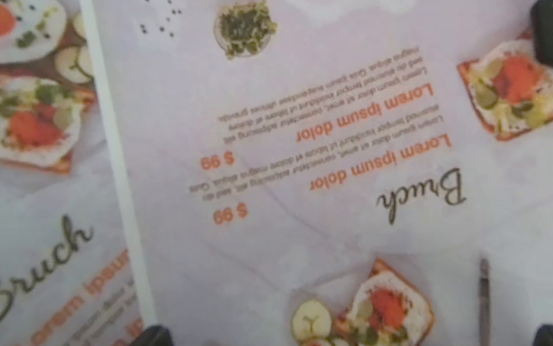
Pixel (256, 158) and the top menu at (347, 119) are 2.8 centimetres apart.
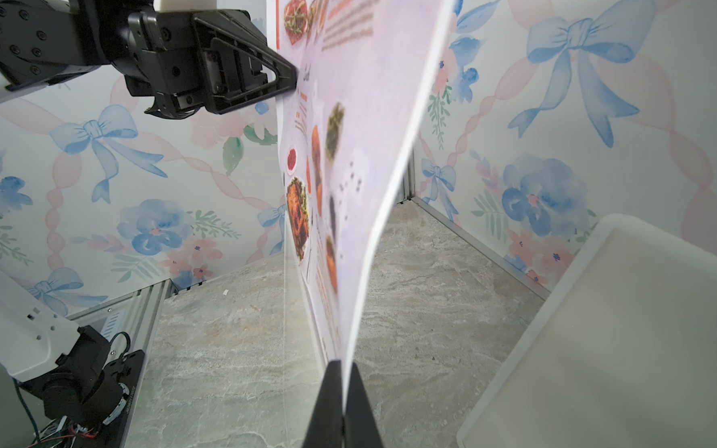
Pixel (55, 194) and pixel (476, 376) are 85.3 centimetres apart.
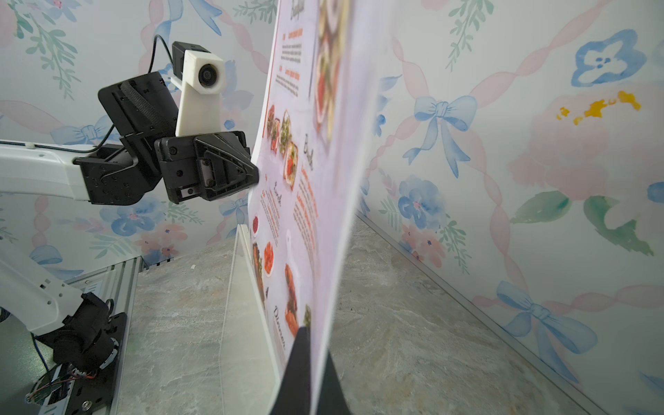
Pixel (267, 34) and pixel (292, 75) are 63.2 centimetres apart.
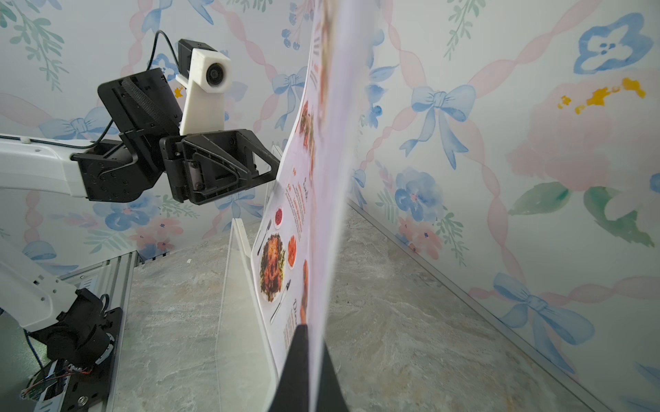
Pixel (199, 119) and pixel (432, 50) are 47.8 centimetres apart.
